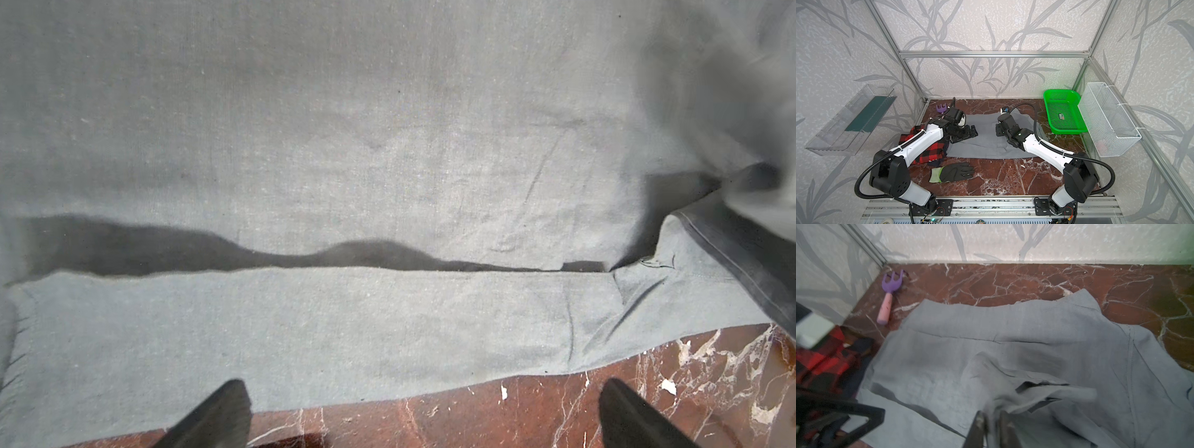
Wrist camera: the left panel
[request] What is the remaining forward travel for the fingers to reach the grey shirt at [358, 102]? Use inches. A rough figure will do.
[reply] 5 in.
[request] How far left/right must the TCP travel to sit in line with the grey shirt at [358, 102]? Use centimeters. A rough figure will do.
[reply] Left: 3 cm.
